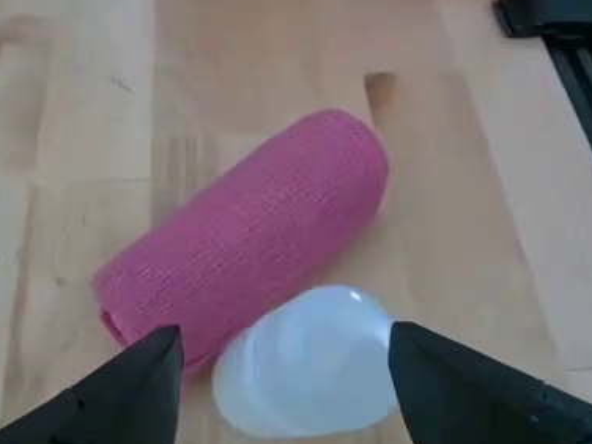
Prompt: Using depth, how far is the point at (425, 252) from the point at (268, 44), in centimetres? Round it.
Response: ~12 centimetres

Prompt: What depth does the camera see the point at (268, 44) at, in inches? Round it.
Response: ~9 inches

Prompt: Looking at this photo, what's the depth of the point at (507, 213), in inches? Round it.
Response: ~8 inches

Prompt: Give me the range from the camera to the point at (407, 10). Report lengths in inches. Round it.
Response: ~10 inches

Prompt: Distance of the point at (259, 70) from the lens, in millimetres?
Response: ~232 millimetres

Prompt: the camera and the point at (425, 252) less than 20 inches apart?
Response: yes

